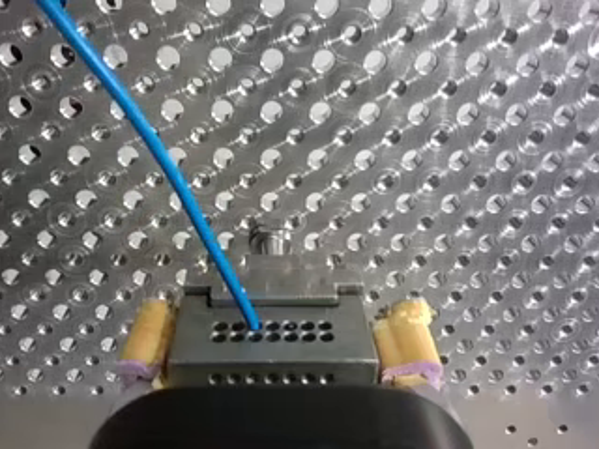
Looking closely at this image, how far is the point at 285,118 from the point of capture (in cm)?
23.0

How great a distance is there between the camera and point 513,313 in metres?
0.283

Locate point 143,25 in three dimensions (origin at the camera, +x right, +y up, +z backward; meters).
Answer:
(-0.058, 0.074, -0.210)

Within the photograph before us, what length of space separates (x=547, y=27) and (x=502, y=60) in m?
0.019

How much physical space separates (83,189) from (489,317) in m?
0.201

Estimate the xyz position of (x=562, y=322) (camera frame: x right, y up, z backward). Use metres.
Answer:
(0.131, -0.049, -0.287)

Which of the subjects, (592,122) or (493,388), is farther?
(493,388)

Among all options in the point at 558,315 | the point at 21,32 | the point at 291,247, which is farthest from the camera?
the point at 558,315

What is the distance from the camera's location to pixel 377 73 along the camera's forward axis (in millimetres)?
224

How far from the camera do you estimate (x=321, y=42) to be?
0.712 ft

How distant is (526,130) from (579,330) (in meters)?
0.115

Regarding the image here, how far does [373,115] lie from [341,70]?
2.3cm

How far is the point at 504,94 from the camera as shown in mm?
232

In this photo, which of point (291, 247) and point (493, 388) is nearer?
point (291, 247)

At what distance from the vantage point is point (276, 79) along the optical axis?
0.222 metres

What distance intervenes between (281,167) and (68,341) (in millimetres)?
141

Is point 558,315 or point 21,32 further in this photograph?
point 558,315

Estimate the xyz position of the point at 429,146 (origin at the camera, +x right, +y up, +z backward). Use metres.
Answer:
(0.054, 0.032, -0.240)

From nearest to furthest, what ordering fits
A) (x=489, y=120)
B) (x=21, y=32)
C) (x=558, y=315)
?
(x=21, y=32) < (x=489, y=120) < (x=558, y=315)

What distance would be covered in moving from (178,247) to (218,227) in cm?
2.1

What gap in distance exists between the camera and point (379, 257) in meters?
0.266

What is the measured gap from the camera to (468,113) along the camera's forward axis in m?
0.234

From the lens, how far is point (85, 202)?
0.792ft
